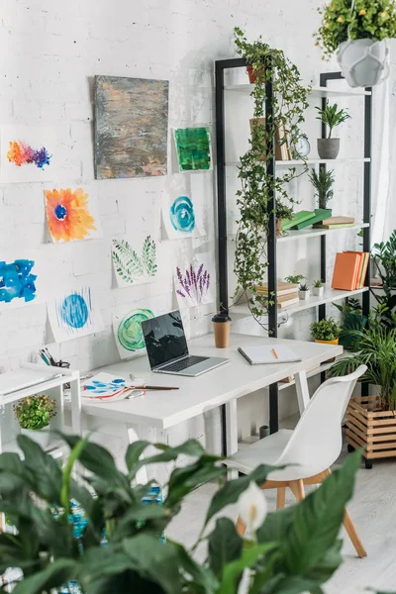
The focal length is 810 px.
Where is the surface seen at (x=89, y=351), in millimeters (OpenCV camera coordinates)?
(-430, 218, 3234)

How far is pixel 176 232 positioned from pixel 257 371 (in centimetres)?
80

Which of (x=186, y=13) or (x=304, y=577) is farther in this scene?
(x=186, y=13)

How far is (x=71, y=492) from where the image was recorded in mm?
1166

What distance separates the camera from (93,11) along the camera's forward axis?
311cm

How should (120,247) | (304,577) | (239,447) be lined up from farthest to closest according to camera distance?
1. (239,447)
2. (120,247)
3. (304,577)

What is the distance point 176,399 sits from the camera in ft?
9.32

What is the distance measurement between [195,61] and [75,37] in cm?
78

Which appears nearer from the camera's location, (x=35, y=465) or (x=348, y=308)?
(x=35, y=465)

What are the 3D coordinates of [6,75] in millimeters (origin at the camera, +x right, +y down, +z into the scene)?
(-653, -755, 2777)

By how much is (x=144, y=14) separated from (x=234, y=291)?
137cm

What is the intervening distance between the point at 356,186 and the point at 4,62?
2753 mm

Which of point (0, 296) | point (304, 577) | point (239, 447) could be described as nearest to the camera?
point (304, 577)

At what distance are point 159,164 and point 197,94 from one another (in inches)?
17.5

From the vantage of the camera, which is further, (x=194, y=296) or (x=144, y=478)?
(x=194, y=296)

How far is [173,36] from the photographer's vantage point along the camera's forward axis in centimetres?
352

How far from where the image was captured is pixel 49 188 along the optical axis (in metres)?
2.98

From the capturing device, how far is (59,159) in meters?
3.02

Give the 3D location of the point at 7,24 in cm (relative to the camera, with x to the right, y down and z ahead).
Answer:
(-65, -92, 276)

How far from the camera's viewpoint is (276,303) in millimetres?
3791

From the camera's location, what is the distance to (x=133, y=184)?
11.1 feet

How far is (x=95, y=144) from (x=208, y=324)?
3.71 feet

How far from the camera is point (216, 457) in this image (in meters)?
1.19
